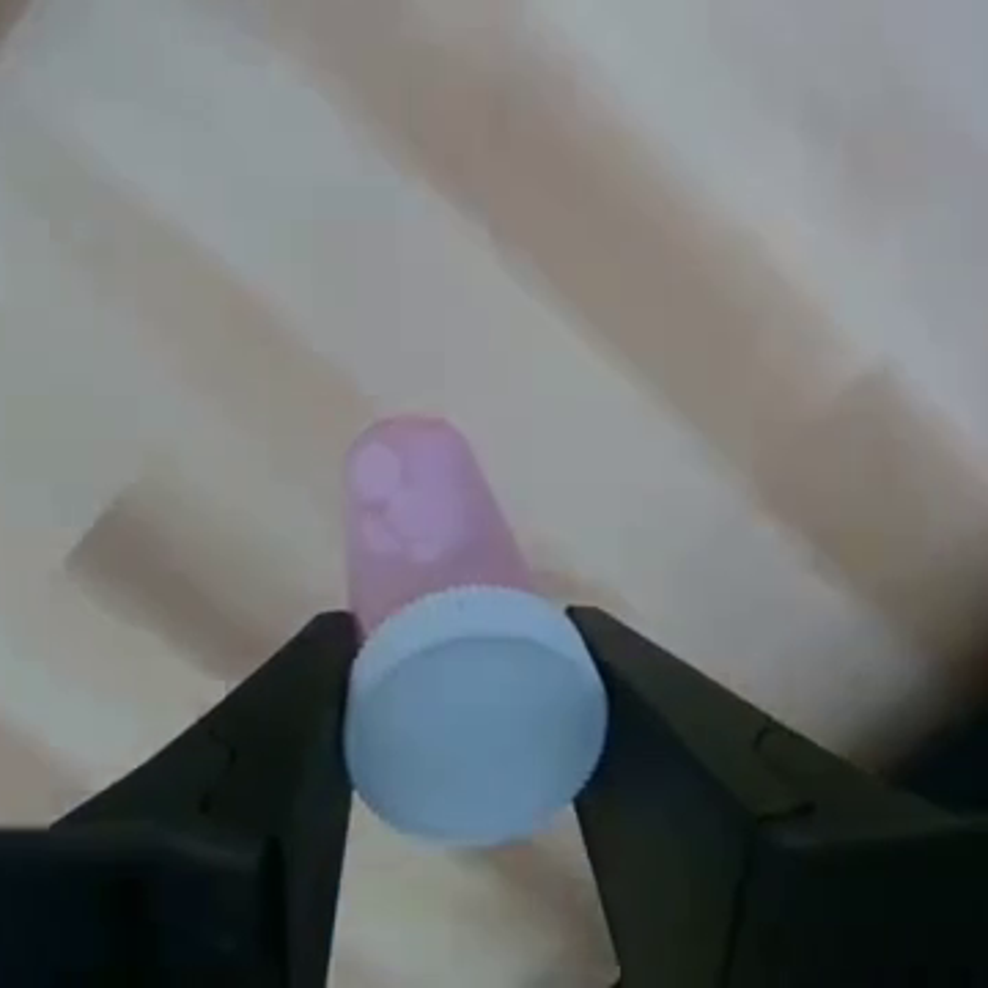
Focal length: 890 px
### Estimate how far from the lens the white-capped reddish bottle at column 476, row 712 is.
0.08 metres

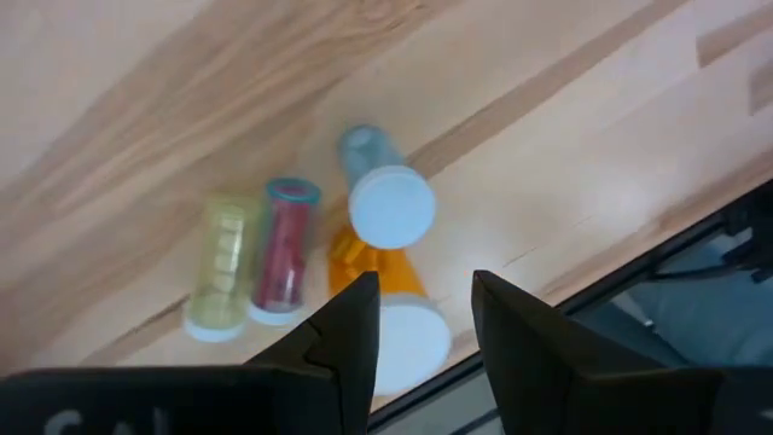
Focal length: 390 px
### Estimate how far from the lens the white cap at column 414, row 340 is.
0.14 metres

